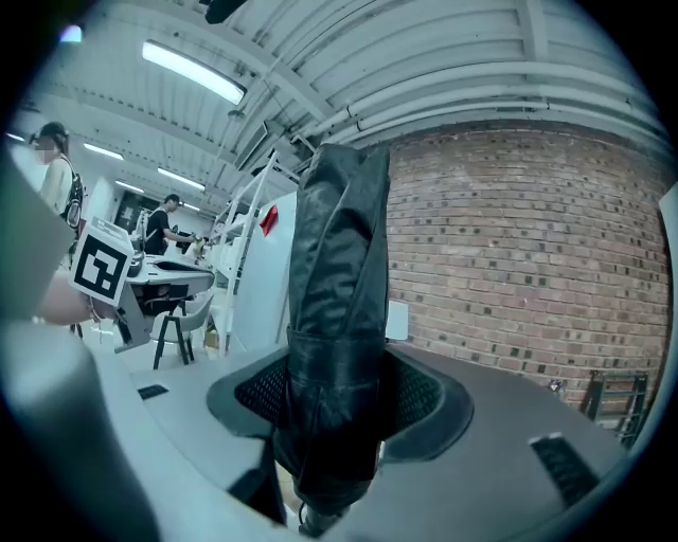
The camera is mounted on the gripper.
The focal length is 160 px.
Along the camera's viewing axis, pixel (217,251) is 1.6 m out.
By my estimate, pixel (249,294) is 0.8 m from the camera.
The camera's distance to pixel (252,151) comes out to 1.7 m.
Of pixel (210,266) and pixel (308,220), the one farther from the camera is pixel (210,266).
Between pixel (218,278) and pixel (281,178), the nearer to the camera turns out to be pixel (281,178).
Between pixel (252,151) and pixel (217,251), the distance is 1.4 m.
